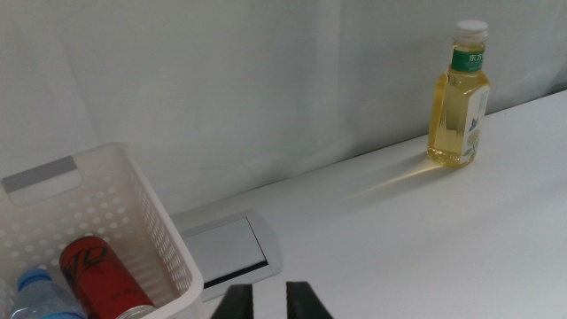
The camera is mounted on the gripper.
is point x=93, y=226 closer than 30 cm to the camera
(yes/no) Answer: no
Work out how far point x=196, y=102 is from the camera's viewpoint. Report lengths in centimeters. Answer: 48.3 cm
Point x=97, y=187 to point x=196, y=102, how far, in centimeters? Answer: 14.9 cm
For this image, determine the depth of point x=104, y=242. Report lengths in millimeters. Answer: 460 mm
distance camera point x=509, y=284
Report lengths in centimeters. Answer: 41.9 cm
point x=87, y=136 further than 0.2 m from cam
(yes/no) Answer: yes
